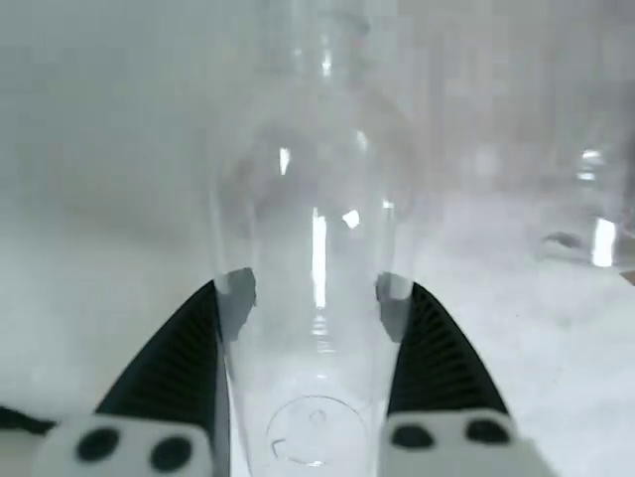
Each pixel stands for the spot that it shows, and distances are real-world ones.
Distance, pixel (502, 337) to pixel (284, 26)? Answer: 117 mm
i need the depth for pixel (502, 337) Answer: 151 mm
Give an estimate of the distance between pixel (595, 320) and pixel (424, 32). Answer: 109 mm
Tell me how far into the scene pixel (461, 135) sits, measured from the camera. Answer: 124 mm
How far is pixel (93, 203) away from pixel (567, 243)? Answer: 142 mm
How far is pixel (424, 32) from me, looking through this camera? Answer: 113 mm
